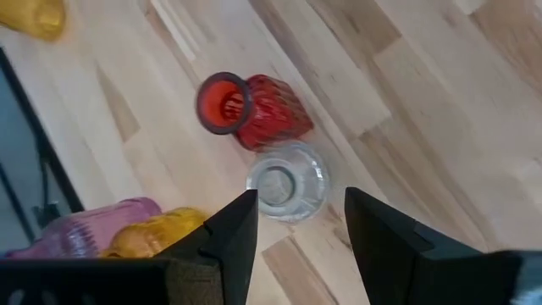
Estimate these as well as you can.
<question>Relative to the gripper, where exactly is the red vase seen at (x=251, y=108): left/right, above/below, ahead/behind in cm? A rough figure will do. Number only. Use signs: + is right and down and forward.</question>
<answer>-3, -2, 7</answer>
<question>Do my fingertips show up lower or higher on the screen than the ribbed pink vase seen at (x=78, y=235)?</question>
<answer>higher</answer>
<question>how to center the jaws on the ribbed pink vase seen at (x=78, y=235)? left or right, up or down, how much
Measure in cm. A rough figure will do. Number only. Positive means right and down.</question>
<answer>-18, 9</answer>
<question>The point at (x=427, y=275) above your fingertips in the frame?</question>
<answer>no</answer>
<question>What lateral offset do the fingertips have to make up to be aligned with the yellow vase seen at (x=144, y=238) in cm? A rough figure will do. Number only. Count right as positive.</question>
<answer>-12</answer>
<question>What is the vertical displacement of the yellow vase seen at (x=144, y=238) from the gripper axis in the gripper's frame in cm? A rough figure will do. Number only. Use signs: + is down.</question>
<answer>9</answer>
